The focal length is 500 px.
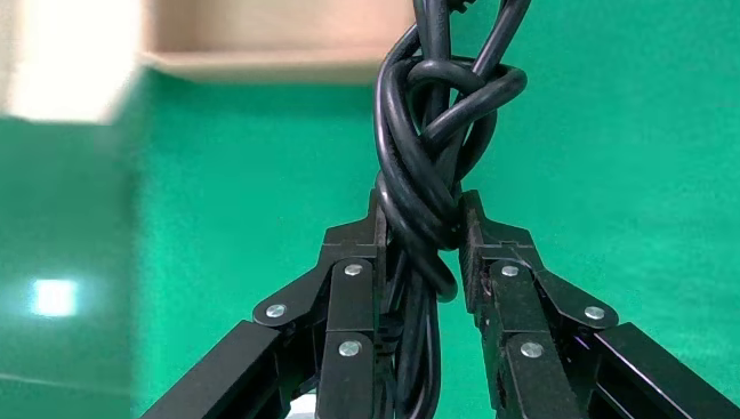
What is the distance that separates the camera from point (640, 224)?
304 millimetres

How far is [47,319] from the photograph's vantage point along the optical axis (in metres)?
0.426

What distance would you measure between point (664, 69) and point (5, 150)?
506 millimetres

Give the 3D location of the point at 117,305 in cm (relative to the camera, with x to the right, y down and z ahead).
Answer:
(-20.2, 7.7, 40.8)

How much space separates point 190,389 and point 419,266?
7.7 cm

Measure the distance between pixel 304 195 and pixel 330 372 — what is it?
276mm

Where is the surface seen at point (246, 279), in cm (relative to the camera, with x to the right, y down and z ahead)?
(-9.1, 5.2, 37.4)

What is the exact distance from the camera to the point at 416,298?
0.152 meters

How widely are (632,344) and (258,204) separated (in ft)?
0.999

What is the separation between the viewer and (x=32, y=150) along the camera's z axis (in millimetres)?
421

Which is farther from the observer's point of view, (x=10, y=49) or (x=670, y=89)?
(x=10, y=49)

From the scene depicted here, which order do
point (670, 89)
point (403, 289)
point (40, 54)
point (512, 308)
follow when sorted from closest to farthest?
point (512, 308), point (403, 289), point (670, 89), point (40, 54)

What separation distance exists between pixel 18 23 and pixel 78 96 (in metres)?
0.085

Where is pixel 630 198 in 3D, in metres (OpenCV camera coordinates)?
(0.165, -0.007, 0.305)

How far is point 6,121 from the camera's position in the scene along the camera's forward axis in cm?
42.6

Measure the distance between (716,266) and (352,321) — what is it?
291 mm

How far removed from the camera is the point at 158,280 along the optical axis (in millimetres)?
393

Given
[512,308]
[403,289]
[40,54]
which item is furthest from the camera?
[40,54]

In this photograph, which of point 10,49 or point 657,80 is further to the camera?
point 10,49

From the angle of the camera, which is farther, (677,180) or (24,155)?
(24,155)

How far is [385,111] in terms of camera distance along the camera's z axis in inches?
5.69

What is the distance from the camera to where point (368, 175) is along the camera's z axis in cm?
34.8

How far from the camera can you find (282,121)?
14.25 inches
